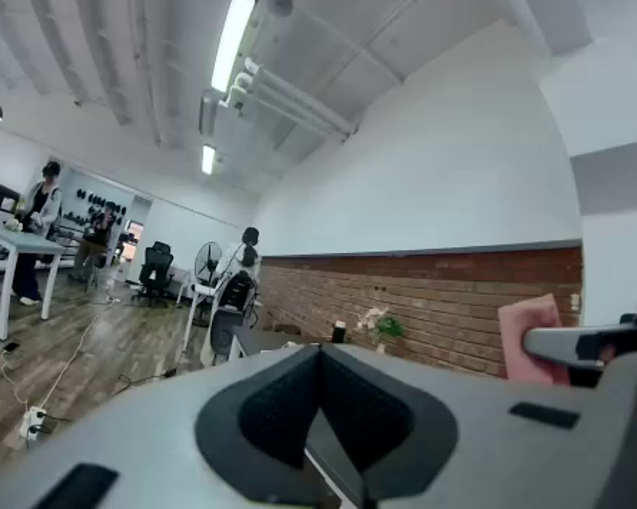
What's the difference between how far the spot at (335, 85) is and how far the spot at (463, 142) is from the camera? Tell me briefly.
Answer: 0.89 meters more distance.
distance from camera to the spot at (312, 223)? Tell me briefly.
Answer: Depth: 2.29 meters.
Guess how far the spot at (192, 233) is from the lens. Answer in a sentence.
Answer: The spot at (192, 233) sits about 4.34 meters away.
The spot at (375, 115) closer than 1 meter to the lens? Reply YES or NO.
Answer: NO
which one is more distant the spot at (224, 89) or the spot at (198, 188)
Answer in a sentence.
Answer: The farther one is the spot at (198, 188).
